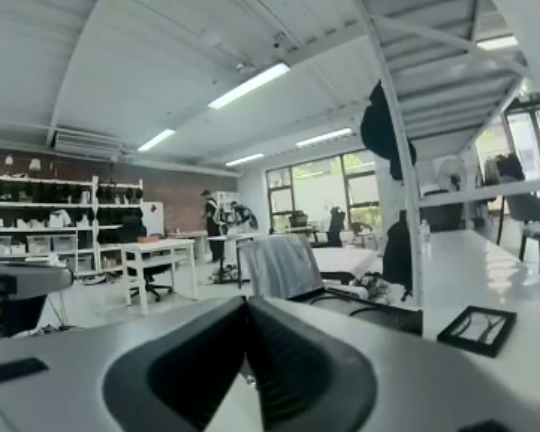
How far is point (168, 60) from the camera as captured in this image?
2149 millimetres

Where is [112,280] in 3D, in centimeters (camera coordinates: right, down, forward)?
(-286.7, 127.0, 360.0)

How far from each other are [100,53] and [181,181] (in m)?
3.535

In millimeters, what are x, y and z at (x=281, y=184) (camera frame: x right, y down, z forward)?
(275, -702, 5026)

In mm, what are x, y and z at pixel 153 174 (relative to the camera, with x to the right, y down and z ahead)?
(-2673, -918, 4691)

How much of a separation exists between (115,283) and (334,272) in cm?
389.6

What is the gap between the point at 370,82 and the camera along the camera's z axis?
314.3 centimetres

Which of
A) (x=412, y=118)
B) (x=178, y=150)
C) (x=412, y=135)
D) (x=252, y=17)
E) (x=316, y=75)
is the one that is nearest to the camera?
(x=412, y=118)

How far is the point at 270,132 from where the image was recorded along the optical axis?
4695 mm

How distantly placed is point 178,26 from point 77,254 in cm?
408.5

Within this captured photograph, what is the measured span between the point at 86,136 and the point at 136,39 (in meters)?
2.690

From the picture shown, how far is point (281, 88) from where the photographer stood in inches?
125.71

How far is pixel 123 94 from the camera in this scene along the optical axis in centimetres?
259.9

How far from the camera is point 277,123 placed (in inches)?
175.81

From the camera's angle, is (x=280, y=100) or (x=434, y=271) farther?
(x=280, y=100)

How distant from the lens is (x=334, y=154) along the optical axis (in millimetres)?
4760

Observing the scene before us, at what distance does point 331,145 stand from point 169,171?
3781 millimetres

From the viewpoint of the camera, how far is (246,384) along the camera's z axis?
32.7cm

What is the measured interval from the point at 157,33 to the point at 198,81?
0.982 metres

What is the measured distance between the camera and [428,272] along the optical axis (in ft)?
3.815

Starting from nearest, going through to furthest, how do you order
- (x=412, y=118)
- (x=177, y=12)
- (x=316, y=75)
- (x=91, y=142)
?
(x=412, y=118)
(x=177, y=12)
(x=316, y=75)
(x=91, y=142)

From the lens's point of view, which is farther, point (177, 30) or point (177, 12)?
point (177, 30)

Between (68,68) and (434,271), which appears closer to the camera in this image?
(434,271)
